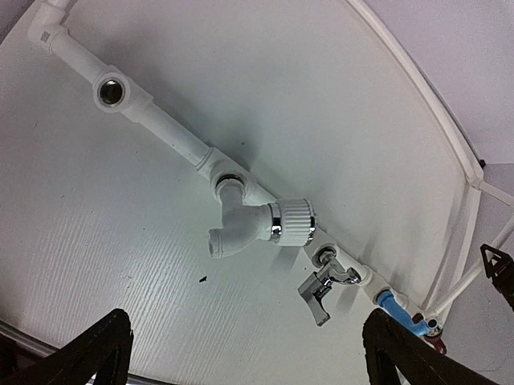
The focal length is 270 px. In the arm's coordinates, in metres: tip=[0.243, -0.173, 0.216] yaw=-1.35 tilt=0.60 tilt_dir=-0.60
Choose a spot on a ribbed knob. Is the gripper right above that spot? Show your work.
Ribbed knob: at (297, 214)
Where the gripper would land: (161, 226)
Error right in the image ≈ 0.079 m
Error up in the image ≈ 0.026 m
Image right, in the arm's axes = (cos(yaw), sin(yaw)) = (cos(-1.35), sin(-1.35)) = (0.219, -0.976)
Image up, in the arm's axes = (-sin(yaw), cos(yaw)) = (0.976, 0.219)
Move = error right × image right + error up × image up = 0.079 × (0.219, -0.976) + 0.026 × (0.976, 0.219) = (0.043, -0.071) m
New position = tip + move = (0.243, -0.173) + (0.043, -0.071) = (0.286, -0.244) m
Distance to move = √(0.043² + (-0.071)²) = 0.083 m
Lined up (within 0.02 m)? 0.083 ≥ 0.02, so no
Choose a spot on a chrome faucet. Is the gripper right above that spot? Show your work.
Chrome faucet: at (316, 285)
Where the gripper would land: (161, 226)
Error right in the image ≈ 0.151 m
Error up in the image ≈ -0.068 m
Image right, in the arm's axes = (cos(yaw), sin(yaw)) = (cos(-1.35), sin(-1.35)) = (0.219, -0.976)
Image up, in the arm's axes = (-sin(yaw), cos(yaw)) = (0.976, 0.219)
Move = error right × image right + error up × image up = 0.151 × (0.219, -0.976) + (-0.068) × (0.976, 0.219) = (-0.033, -0.162) m
New position = tip + move = (0.243, -0.173) + (-0.033, -0.162) = (0.210, -0.335) m
Distance to move = √((-0.033)² + (-0.162)²) = 0.165 m
Lined up (within 0.02 m)? 0.165 ≥ 0.02, so no
